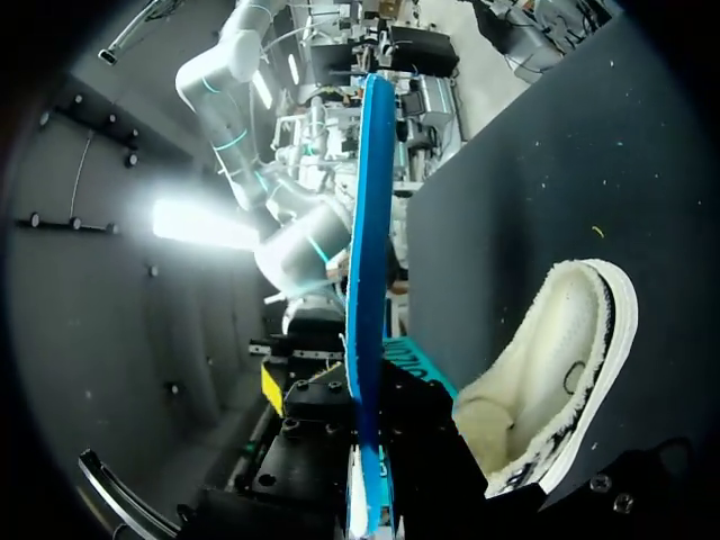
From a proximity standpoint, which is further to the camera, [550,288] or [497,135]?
[497,135]

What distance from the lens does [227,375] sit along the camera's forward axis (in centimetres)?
326.7

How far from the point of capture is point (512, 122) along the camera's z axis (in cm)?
18.3

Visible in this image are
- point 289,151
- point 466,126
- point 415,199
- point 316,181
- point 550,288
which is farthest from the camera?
point 316,181

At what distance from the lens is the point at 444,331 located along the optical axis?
1.434 feet

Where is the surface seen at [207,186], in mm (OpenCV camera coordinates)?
(-2175, -1235, 2546)

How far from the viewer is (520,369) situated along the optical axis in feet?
0.488

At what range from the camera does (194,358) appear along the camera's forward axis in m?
2.471

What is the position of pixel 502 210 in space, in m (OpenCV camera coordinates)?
(0.160, -0.078, 0.241)

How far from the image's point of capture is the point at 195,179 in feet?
7.385

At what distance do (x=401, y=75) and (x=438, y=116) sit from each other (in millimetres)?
891

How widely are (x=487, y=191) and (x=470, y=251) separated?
0.316 ft

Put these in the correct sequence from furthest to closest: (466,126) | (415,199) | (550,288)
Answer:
(466,126) > (415,199) > (550,288)

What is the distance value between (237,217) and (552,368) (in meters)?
4.185

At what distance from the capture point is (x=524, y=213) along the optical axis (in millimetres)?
200

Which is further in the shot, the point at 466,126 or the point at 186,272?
the point at 186,272

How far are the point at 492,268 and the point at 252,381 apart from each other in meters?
4.877

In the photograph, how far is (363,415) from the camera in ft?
0.246

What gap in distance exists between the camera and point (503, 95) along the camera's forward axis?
2.973 ft

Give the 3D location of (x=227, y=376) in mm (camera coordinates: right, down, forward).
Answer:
(-2348, 1686, 3268)

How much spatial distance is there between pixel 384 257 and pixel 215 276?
147.87 inches

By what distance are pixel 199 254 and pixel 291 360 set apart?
3.296m

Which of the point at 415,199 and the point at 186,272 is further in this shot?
the point at 186,272
